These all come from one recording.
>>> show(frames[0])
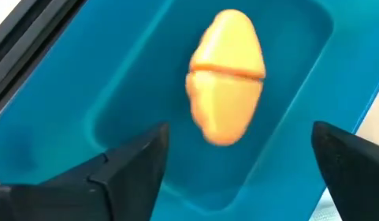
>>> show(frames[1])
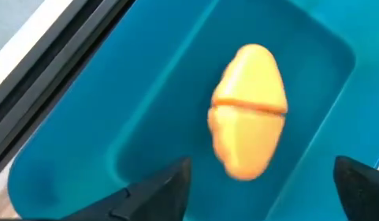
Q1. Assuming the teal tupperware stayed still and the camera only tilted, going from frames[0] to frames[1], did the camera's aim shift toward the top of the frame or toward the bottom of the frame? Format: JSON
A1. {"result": "toward the top of the frame"}

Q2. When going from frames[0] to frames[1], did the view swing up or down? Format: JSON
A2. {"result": "up"}

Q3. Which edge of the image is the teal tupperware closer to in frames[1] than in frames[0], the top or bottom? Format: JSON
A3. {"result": "bottom"}

